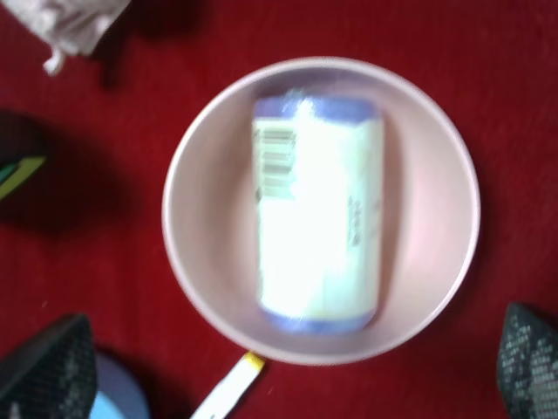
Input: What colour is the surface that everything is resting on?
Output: The surface is dark red.
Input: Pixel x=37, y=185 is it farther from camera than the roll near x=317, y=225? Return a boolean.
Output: True
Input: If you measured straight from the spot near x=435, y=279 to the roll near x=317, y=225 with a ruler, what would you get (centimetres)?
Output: 7.3
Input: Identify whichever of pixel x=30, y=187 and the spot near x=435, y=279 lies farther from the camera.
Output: pixel x=30, y=187
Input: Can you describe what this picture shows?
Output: A pale round bowl holding a cylindrical item with a white label and bluish-purple ends sits on a dark red surface, with a few other objects partly visible around it.
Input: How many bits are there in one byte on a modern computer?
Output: Eight bits
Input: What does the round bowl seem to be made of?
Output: Smooth plastic or ceramic
